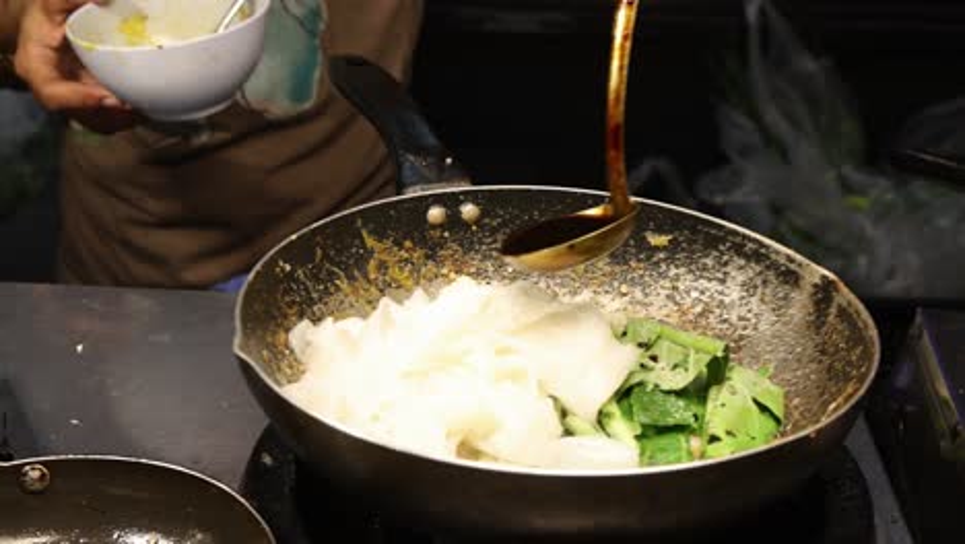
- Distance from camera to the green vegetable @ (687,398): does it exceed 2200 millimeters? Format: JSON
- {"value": false}
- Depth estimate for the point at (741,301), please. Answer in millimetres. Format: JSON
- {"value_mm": 1006}
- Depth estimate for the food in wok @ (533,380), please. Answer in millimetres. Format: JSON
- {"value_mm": 919}
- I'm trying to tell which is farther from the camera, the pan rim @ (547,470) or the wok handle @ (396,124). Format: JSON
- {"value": "wok handle"}
